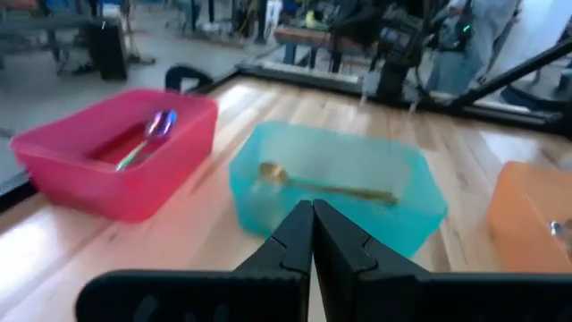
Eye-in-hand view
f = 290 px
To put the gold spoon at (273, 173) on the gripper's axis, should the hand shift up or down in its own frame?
In the gripper's frame, pointing straight at the gold spoon at (273, 173) requires the gripper to move down.
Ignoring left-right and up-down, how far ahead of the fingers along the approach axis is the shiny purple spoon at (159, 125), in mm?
The shiny purple spoon at (159, 125): 280 millimetres.
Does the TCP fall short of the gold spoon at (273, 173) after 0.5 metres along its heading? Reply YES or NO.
NO
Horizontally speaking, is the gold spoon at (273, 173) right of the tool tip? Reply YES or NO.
NO
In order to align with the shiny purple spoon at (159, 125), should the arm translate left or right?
It's left for the shiny purple spoon at (159, 125).
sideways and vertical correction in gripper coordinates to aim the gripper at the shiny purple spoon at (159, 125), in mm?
The gripper should go 182 millimetres left and 28 millimetres down.
